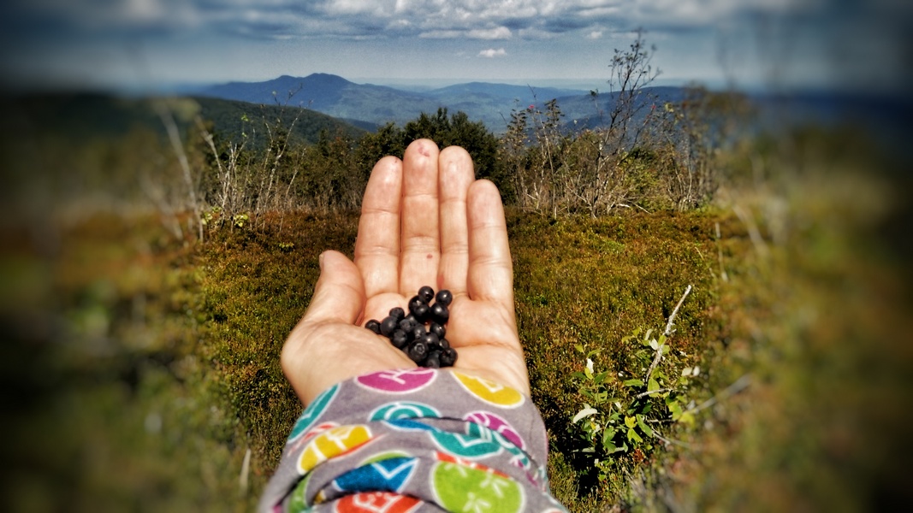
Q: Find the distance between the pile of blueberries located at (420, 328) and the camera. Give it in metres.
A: 0.26 m
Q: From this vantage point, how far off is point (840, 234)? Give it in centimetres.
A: 9 cm
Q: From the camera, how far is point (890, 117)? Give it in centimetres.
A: 8 cm
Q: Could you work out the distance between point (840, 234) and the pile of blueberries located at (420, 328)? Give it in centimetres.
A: 19 cm
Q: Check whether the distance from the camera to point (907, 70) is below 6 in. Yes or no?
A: yes
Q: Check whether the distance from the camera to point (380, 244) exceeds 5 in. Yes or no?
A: yes
